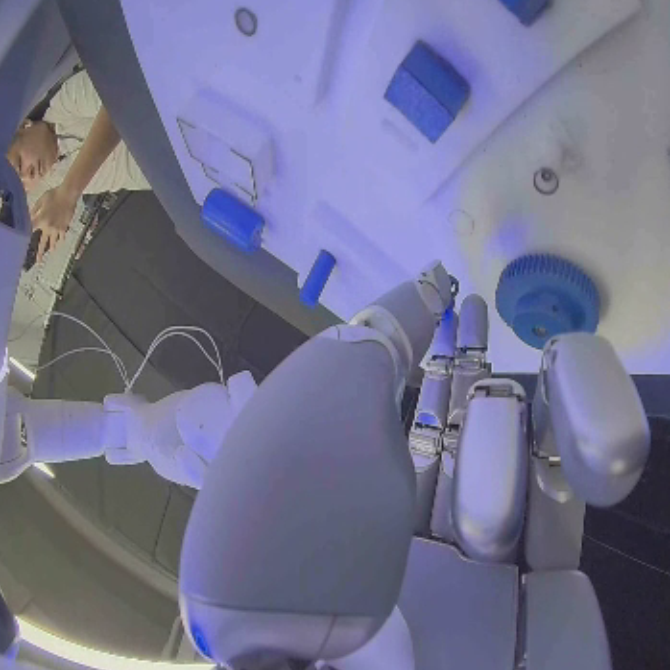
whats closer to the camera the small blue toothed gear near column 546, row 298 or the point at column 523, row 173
The point at column 523, row 173

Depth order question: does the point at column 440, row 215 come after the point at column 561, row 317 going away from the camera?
Yes

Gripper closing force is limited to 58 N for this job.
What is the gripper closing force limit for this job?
The gripper closing force limit is 58 N.

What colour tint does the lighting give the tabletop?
The tabletop has a strong blue-violet tint.

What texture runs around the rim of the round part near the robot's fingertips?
Its rim is lined with evenly spaced ridges or teeth.

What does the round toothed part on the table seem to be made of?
Blue plastic

